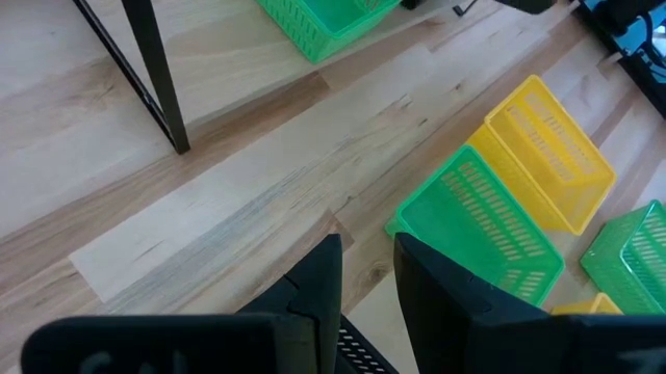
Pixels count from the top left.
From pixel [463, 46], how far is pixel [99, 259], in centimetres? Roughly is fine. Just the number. 47
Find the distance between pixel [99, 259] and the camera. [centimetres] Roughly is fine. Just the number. 25
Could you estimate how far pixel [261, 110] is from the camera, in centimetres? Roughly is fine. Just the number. 33
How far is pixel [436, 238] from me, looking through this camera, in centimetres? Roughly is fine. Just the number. 35
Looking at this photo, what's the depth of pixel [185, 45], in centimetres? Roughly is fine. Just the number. 27
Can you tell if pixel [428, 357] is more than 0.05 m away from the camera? yes
